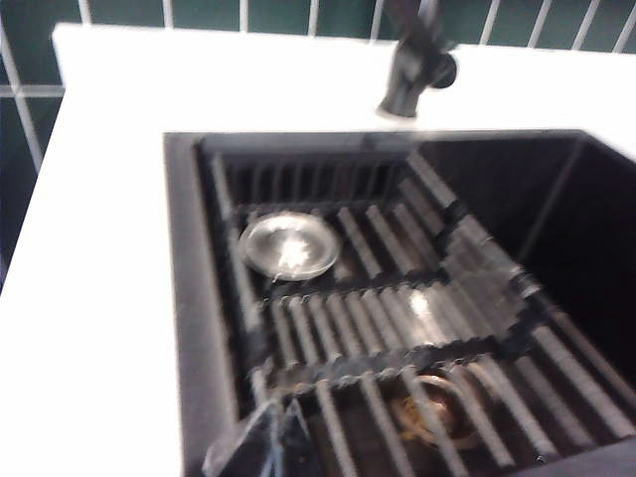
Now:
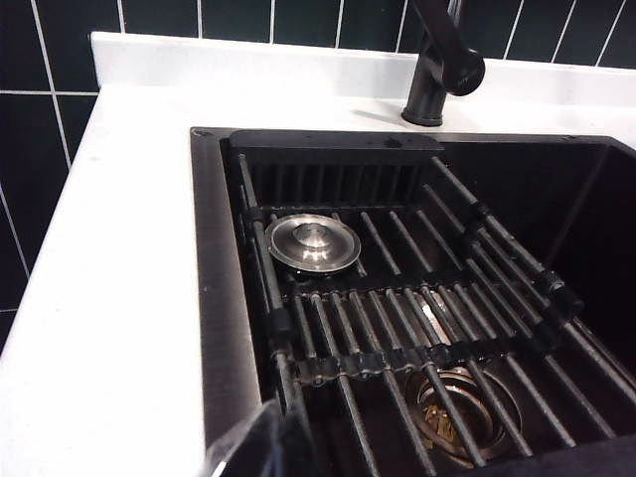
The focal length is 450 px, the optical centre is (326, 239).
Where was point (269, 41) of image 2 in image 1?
[242, 29]
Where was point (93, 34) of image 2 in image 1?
[58, 25]
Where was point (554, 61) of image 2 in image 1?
[530, 45]
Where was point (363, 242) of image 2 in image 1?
[342, 241]
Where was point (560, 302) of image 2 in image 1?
[534, 307]
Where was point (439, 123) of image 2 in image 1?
[417, 115]
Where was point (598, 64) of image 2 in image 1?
[575, 47]
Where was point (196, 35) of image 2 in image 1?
[165, 25]
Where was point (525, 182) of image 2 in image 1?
[502, 173]
